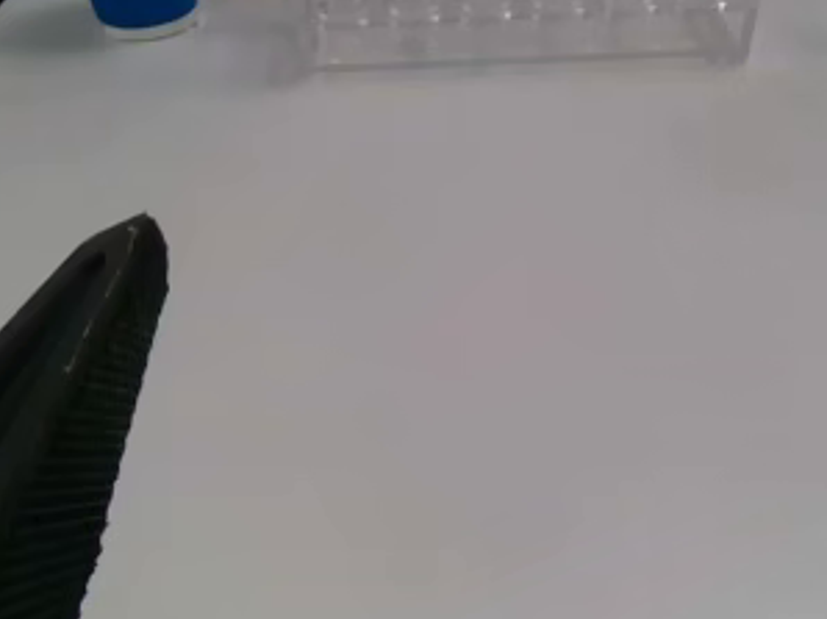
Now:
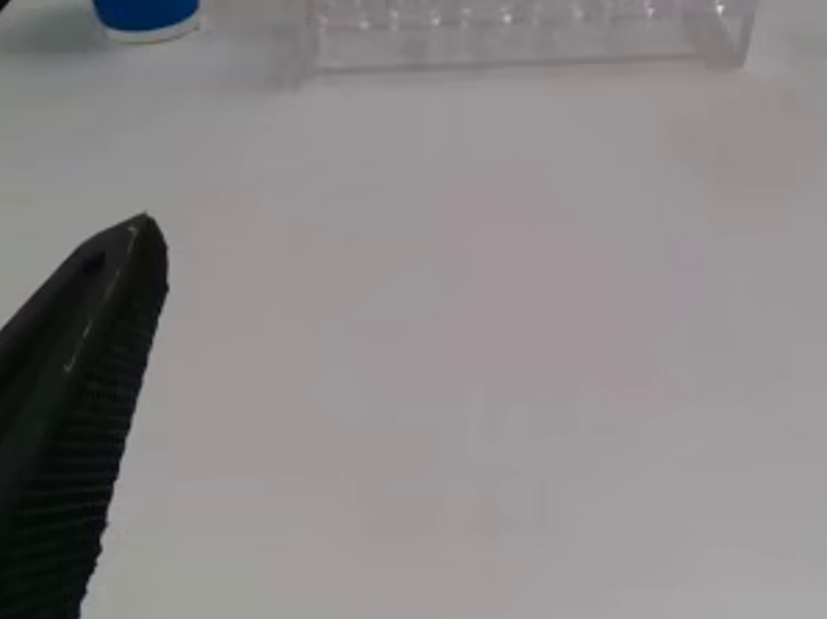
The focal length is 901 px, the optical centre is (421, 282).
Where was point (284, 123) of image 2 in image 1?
[283, 120]
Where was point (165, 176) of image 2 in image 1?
[163, 175]
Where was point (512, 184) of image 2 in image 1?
[512, 182]
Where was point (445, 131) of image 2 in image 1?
[445, 129]
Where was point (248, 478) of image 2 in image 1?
[246, 480]
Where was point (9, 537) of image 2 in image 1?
on the gripper
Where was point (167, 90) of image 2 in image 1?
[166, 87]
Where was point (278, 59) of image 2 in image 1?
[277, 56]
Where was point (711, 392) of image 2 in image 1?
[713, 392]
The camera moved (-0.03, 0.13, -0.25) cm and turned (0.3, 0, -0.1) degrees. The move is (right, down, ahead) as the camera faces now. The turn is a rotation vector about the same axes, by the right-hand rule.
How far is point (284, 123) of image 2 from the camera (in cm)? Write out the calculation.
Same point in image 1: (283, 120)
Lens distortion: small
Without the rotation = (283, 120) rotated by (-0.3, 0, 0.1) degrees = (283, 125)
Shift in y = 125 - 123 = 2 px, too small to triangulate
Depth ≈ 44.1 cm
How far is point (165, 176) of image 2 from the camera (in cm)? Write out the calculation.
Same point in image 1: (163, 175)
Lens distortion: small
Without the rotation = (163, 175) rotated by (-0.3, 0, 0.1) degrees = (163, 179)
Shift in y = 179 - 176 = 3 px, too small to triangulate
Depth ≈ 41.1 cm
